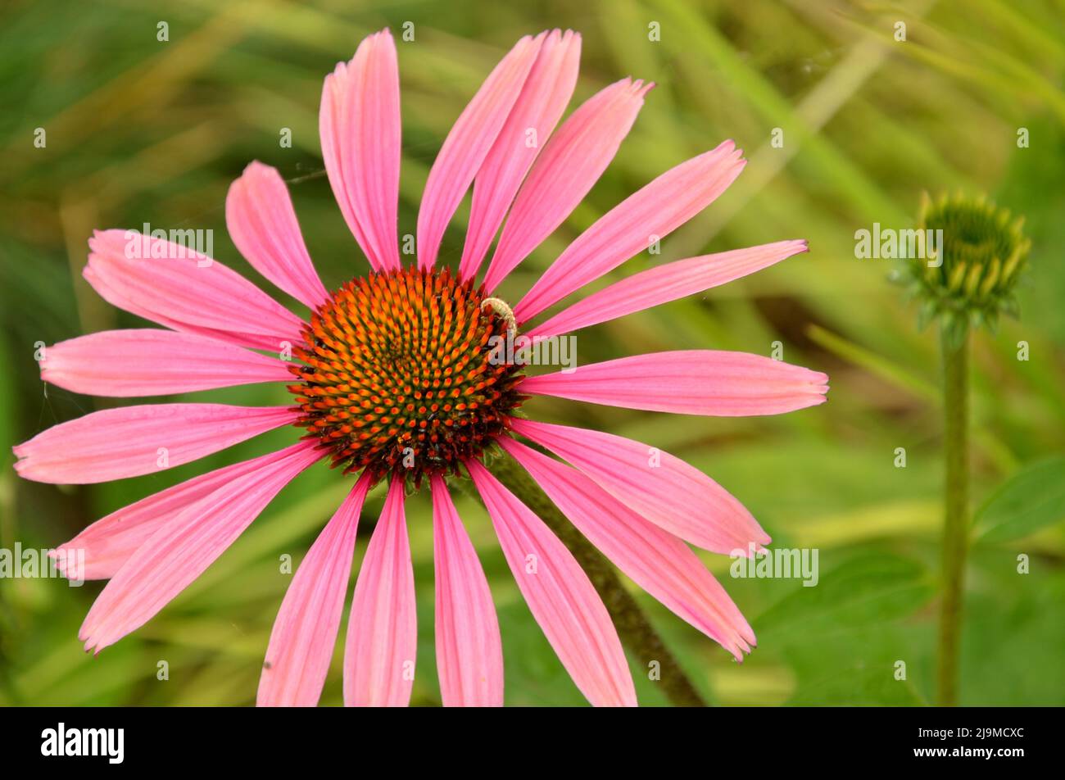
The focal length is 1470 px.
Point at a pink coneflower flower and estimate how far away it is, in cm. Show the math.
Position in the image: (418, 394)
Edges: (28, 478), (801, 247)
Span in the image = sqrt((801 - 28)^2 + (478 - 247)^2) = 807 px
True span ≈ 10.7 cm
Depth = focal length * true span / span in the image = 1470 * 10.7 / 807 = 19.5 cm
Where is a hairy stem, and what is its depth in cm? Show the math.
Position in the image: (953, 514)
Edges: (950, 704), (966, 333)
Span in the image = sqrt((966 - 950)^2 + (704 - 333)^2) = 371 px
True span ≈ 5.1 cm
Depth = focal length * true span / span in the image = 1470 * 5.1 / 371 = 20.2 cm
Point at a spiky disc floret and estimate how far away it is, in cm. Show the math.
Position in the image: (405, 374)
Edges: (288, 387), (512, 364)
Span in the image = sqrt((512 - 288)^2 + (387 - 364)^2) = 225 px
True span ≈ 3.0 cm
Depth = focal length * true span / span in the image = 1470 * 3.0 / 225 = 19.6 cm
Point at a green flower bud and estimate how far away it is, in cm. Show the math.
Position in the image: (968, 263)
Edges: (958, 342), (978, 198)
Span in the image = sqrt((978 - 958)^2 + (342 - 198)^2) = 145 px
True span ≈ 2.0 cm
Depth = focal length * true span / span in the image = 1470 * 2.0 / 145 = 20.3 cm
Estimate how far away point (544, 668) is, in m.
0.224
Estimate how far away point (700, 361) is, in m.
0.183
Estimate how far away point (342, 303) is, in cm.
20.5
